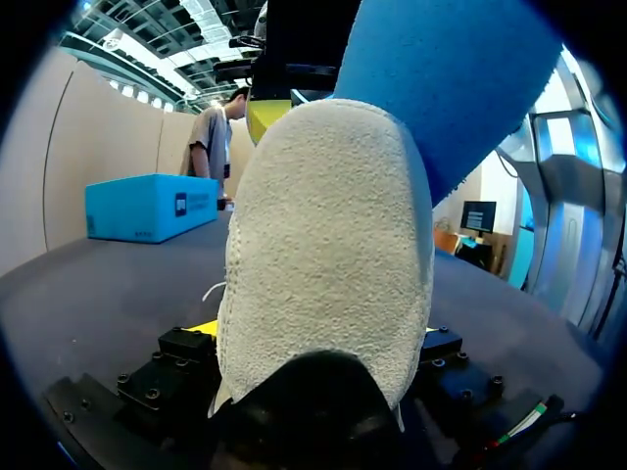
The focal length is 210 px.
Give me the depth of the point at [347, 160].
Around 4.9 centimetres.
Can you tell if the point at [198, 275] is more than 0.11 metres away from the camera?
Yes.
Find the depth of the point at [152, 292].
Around 17.0 centimetres.
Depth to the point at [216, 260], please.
Around 29.0 centimetres.
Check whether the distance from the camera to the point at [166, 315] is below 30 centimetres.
Yes.
